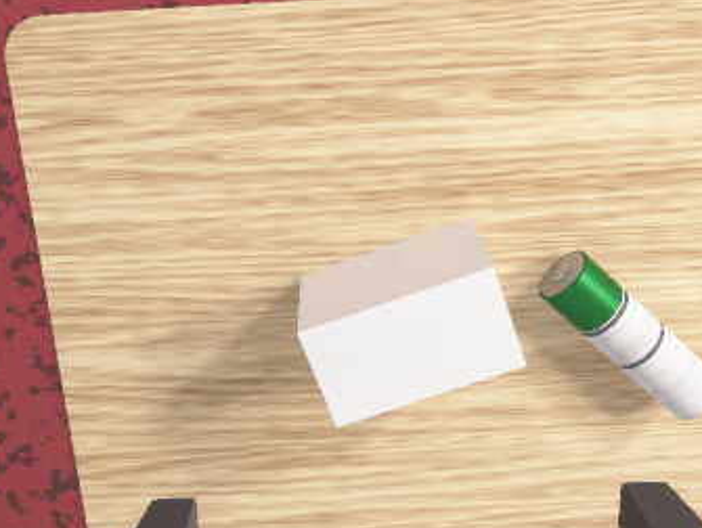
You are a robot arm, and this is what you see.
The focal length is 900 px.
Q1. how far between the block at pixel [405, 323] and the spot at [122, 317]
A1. About 10.7 cm, straight-line.

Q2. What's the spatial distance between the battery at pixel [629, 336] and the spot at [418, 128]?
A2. Close to 9.9 cm.

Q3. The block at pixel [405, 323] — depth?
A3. Somewhere near 27.4 cm.

